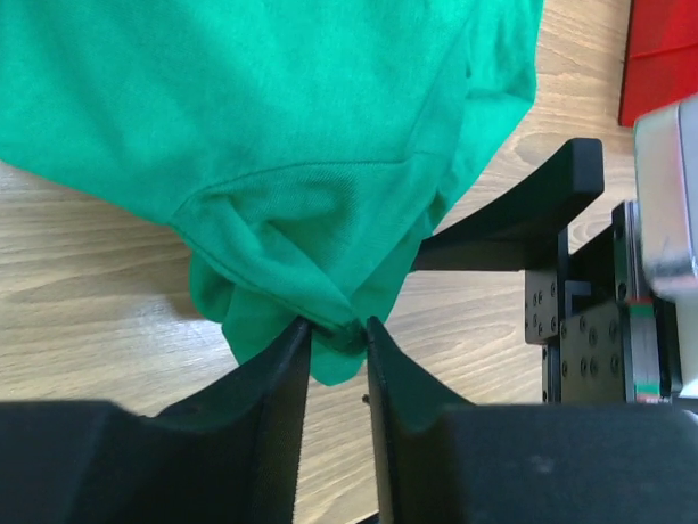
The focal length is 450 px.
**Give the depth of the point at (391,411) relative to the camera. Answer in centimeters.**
7.4 cm.

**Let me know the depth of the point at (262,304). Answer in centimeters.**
14.3 cm.

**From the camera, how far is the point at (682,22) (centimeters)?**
36.0 cm.

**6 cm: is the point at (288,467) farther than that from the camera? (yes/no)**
Yes.

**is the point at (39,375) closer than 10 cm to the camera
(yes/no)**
No.

